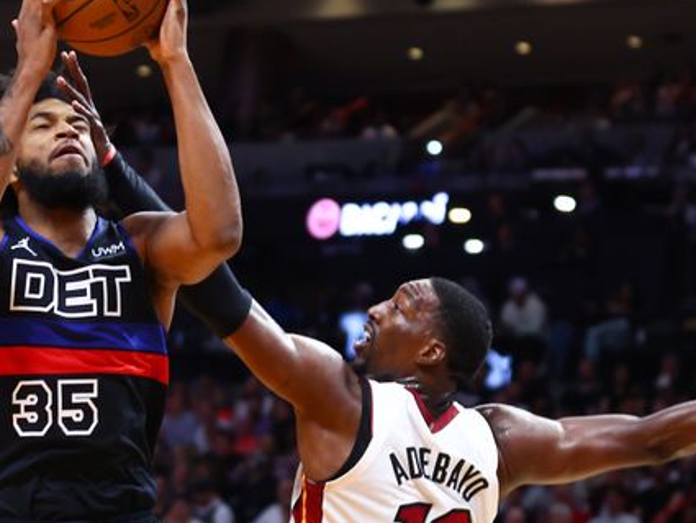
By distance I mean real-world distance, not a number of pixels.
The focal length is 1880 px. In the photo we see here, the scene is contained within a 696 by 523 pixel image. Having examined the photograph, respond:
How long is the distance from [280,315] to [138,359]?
15656mm

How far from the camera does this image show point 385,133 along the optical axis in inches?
949

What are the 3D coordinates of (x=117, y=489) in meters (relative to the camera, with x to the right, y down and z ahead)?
(-0.61, 0.61, 4.97)

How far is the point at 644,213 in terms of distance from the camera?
20.2 m

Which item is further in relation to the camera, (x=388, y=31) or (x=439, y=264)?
(x=388, y=31)

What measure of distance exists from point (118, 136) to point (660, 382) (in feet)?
38.7

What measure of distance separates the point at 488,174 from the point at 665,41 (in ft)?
20.0

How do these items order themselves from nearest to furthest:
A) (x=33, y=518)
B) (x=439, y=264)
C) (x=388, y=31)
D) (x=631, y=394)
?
(x=33, y=518) → (x=631, y=394) → (x=439, y=264) → (x=388, y=31)

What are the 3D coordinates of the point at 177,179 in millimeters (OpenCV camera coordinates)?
(-2168, -1043, 23851)

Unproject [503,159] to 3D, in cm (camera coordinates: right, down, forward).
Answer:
(180, -117, 2177)

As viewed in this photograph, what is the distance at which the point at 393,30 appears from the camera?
1051 inches

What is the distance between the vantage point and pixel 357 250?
21034 mm

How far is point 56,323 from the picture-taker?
502cm

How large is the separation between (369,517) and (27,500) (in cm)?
102

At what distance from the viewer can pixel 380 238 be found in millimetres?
21028

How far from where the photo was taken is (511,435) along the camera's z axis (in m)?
5.68

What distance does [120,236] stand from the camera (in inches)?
207

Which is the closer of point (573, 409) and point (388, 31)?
point (573, 409)

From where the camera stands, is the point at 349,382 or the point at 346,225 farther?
the point at 346,225

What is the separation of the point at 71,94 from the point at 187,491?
1183 centimetres

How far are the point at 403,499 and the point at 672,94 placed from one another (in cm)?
1815

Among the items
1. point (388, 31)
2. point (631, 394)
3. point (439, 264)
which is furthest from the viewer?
point (388, 31)

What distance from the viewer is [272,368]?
5363 millimetres
